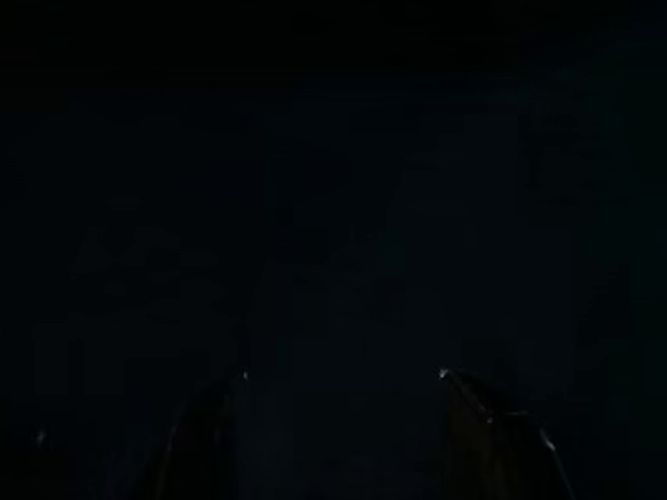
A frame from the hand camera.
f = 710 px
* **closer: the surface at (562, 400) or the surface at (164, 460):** surface at (164, 460)
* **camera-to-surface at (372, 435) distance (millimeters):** 581
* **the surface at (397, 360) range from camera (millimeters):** 594
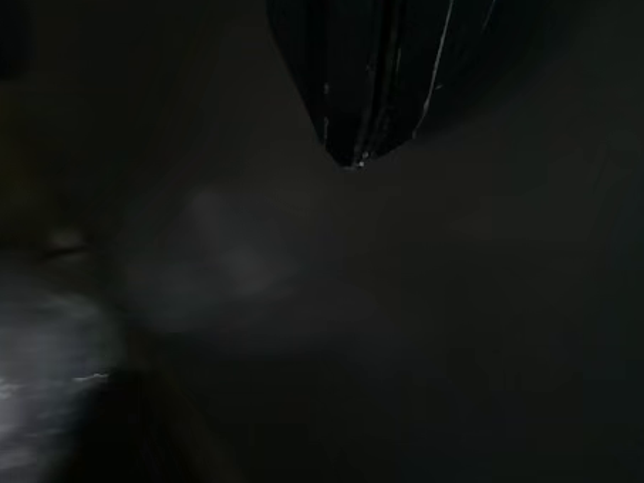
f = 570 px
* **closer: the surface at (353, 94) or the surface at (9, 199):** surface at (353, 94)
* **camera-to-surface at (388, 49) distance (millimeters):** 77
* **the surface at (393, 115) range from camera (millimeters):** 90
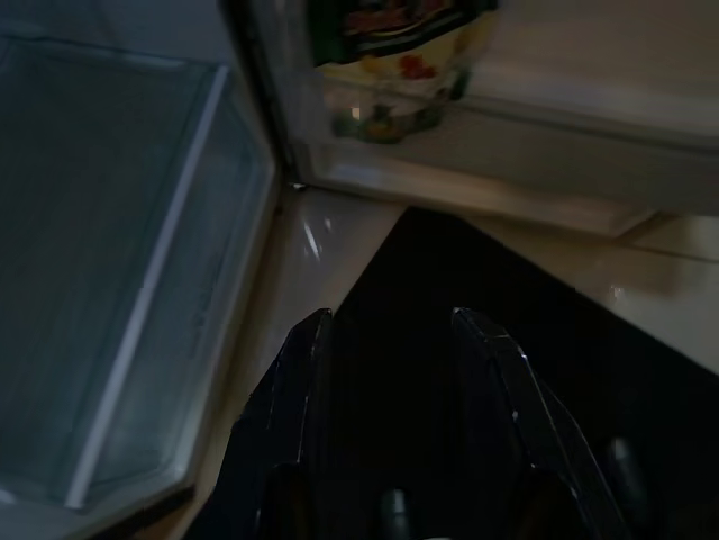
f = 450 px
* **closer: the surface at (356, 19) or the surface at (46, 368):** surface at (356, 19)
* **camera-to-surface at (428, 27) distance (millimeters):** 305
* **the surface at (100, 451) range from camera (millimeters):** 372
